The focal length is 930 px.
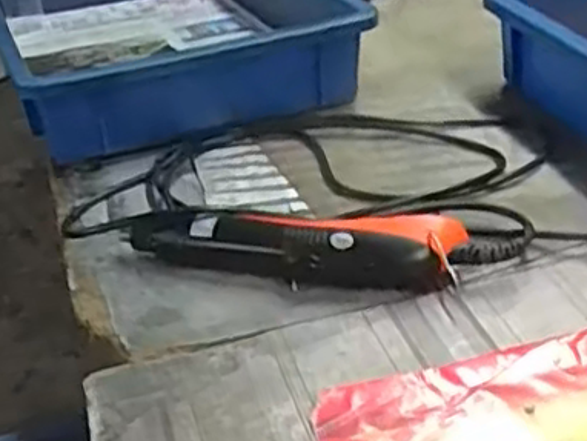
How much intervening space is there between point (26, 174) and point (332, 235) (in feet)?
6.071

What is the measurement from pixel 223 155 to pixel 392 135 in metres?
0.132

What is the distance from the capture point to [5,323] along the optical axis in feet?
5.771

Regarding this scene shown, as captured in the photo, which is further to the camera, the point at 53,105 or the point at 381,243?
the point at 53,105

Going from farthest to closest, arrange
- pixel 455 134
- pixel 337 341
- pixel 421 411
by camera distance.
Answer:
1. pixel 455 134
2. pixel 337 341
3. pixel 421 411

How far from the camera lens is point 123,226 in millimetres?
600

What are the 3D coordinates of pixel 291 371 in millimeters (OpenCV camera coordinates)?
(-1, 81, 493)

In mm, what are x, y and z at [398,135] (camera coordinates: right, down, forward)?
(81, -64, 724)

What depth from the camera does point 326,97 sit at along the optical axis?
76.3 cm

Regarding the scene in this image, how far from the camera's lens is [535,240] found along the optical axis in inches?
22.15

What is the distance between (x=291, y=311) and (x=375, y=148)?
0.209 metres

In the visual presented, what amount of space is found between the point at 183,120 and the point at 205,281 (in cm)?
21.1

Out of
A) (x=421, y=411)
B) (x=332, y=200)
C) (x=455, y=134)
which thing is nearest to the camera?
(x=421, y=411)

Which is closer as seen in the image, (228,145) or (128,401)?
(128,401)

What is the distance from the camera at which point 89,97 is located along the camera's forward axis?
0.704 m

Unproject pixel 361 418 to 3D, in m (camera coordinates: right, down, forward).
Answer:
(0.034, 0.099, 0.456)

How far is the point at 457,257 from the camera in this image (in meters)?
0.535

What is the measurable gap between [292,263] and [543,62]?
1.073 ft

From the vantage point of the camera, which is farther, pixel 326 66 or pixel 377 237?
pixel 326 66

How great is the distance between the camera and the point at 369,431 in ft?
1.471

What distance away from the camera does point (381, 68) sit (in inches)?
34.18

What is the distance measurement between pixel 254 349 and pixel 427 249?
11.4 centimetres

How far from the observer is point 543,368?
0.473 meters
